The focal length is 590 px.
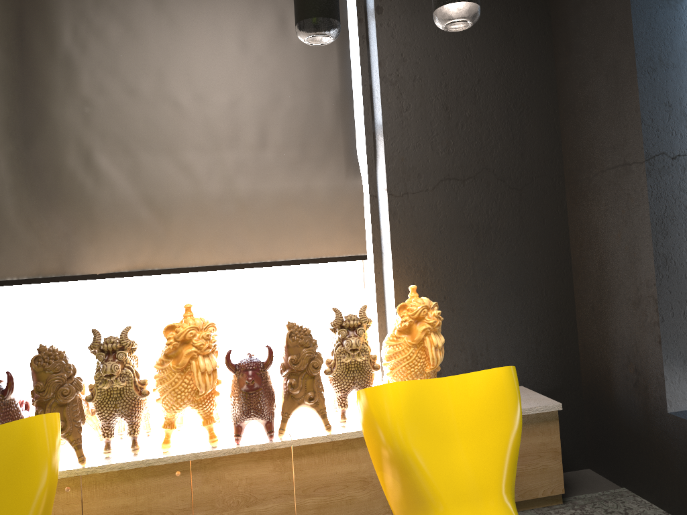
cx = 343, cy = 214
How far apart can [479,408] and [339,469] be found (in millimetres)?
885

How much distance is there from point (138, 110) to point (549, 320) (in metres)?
2.63

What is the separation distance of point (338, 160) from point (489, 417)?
1.76 m

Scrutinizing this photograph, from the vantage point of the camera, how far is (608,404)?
10.7ft

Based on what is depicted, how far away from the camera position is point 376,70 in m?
3.40

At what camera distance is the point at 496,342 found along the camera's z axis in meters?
3.40

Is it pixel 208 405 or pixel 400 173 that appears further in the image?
pixel 400 173

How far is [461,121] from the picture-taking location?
135 inches

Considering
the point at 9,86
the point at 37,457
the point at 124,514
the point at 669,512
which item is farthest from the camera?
the point at 9,86

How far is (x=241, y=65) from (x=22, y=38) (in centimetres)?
115

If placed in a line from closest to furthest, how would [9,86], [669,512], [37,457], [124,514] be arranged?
[37,457], [124,514], [669,512], [9,86]

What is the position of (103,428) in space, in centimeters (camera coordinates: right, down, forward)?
(-106, 95, 262)

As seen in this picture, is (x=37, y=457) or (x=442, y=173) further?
(x=442, y=173)

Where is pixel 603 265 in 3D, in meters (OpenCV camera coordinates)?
(1.42, 0.28, 3.24)

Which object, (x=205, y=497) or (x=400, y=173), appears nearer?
(x=205, y=497)

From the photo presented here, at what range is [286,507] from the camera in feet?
8.90

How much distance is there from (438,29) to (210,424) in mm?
2450

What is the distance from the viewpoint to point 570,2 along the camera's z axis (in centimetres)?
340

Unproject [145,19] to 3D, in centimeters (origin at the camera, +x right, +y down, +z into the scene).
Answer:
(-111, -109, 331)

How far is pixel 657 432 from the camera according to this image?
290 cm

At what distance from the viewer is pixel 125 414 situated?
8.55 feet

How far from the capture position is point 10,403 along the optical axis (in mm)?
2485

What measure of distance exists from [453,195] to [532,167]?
1.73 ft
